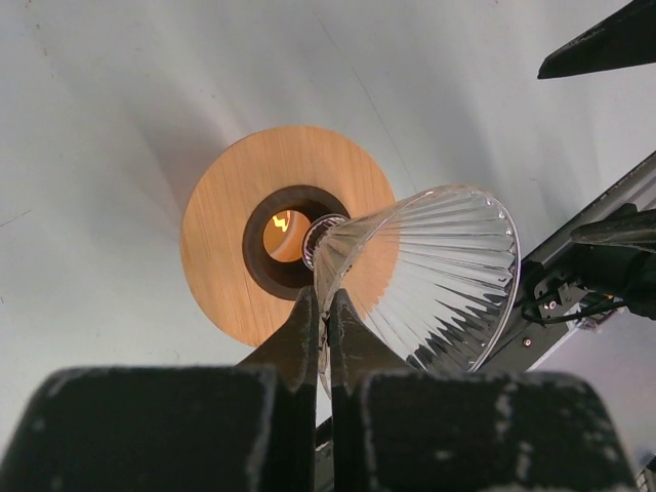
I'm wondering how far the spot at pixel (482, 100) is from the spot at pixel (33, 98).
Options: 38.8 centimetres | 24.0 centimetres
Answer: 38.8 centimetres
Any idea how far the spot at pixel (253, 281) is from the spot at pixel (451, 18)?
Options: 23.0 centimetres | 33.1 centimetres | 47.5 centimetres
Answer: 33.1 centimetres
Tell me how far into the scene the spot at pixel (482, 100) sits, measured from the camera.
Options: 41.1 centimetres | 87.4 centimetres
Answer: 41.1 centimetres
